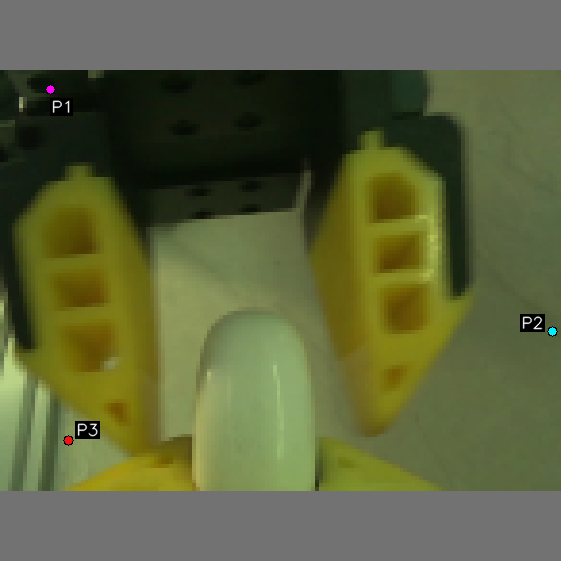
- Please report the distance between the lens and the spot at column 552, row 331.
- It's roughly 15.3 inches from the lens.
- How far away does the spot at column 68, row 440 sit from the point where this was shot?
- The camera is 12.4 inches from the spot at column 68, row 440.
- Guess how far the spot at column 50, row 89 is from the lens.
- 4.0 inches, roughly.
